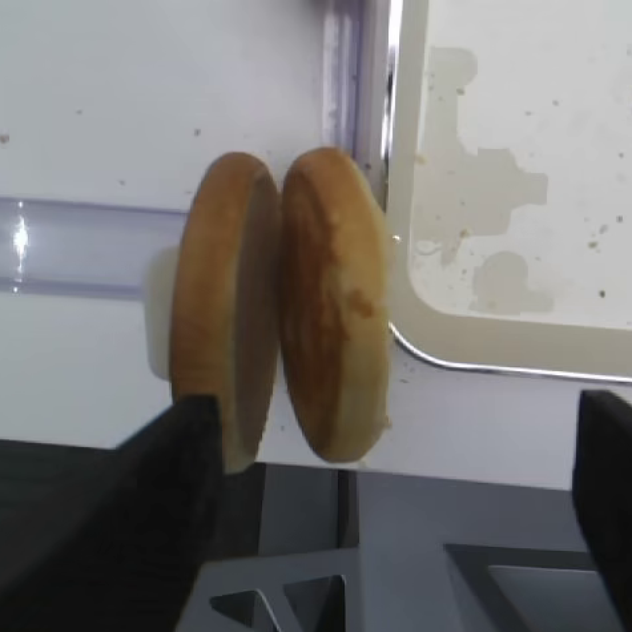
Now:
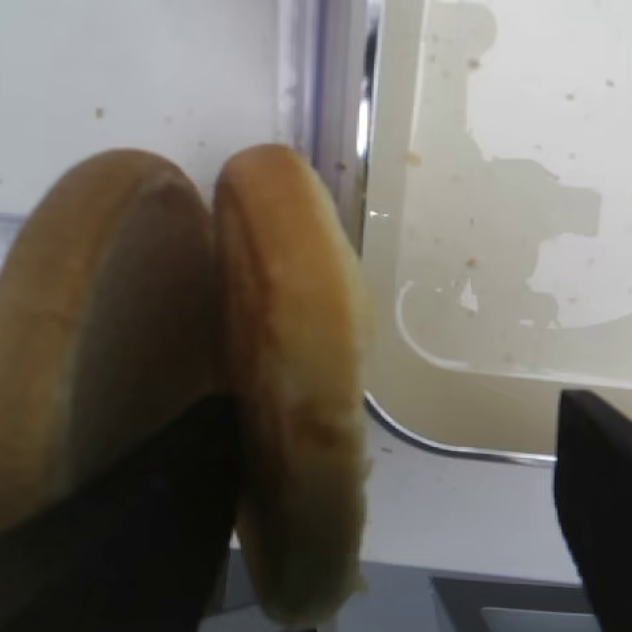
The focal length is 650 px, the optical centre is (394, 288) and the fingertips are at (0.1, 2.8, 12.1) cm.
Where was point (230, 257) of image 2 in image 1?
[299, 219]
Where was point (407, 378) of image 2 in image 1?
[418, 319]
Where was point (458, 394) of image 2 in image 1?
[456, 330]
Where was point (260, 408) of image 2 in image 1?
[324, 305]
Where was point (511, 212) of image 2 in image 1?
[490, 194]
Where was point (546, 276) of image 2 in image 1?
[517, 241]
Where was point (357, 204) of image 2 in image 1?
[380, 191]
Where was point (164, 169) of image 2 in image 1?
[261, 165]
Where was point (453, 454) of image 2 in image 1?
[455, 369]
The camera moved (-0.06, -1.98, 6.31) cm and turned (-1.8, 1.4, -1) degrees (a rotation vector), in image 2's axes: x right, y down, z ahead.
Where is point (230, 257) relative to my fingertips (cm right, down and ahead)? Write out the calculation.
Match in image 1: (299, 219)
Lens distortion: small
With the camera's turn undone = (299, 219) rotated by (1.8, -1.4, 1) degrees = (284, 196)
Parallax in y = 196 - 257 = -61 px
Pixels from centre = 196 - 288 = -92 px
Depth = (focal length * move down - pixels from centre * move ahead) / parallax = (650 * (-1.98) - (-92) * 6.31) / (-61) = (-1287 - (-580.52)) / (-61) = -706.48 / (-61) = 11.6 cm
Right of the camera = (x - centre x) * depth / focal length = (230 - 394) * 11.6 / 650 = -2.9 cm
Down from the camera = (y - centre y) * depth / focal length = (257 - 288) * 11.6 / 650 = -0.6 cm
From the fingertips = (right, down, depth) - fingertips = (-2.9, -0.6, 11.6) - (0.1, 2.8, 12.1) = (-3.0, -3.4, -0.5) cm
Between the fingers? no
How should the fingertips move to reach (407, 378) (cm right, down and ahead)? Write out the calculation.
Match in image 1: (418, 319)
Lens distortion: small
With the camera's turn undone = (418, 319) rotated by (1.8, -1.4, 1) degrees = (402, 299)
Parallax in y = 299 - 378 = -79 px
Pixels from centre = 299 - 288 = 11 px
Depth = (focal length * move down - pixels from centre * move ahead) / parallax = (650 * (-1.98) - 11 * 6.31) / (-79) = (-1287 - 69.41) / (-79) = -1356.41 / (-79) = 17.2 cm
Right of the camera = (x - centre x) * depth / focal length = (407 - 394) * 17.2 / 650 = 0.3 cm
Down from the camera = (y - centre y) * depth / focal length = (378 - 288) * 17.2 / 650 = 2.4 cm
From the fingertips = (right, down, depth) - fingertips = (0.3, 2.4, 17.2) - (0.1, 2.8, 12.1) = (0.2, -0.4, 5.1) cm
Between the fingers? no
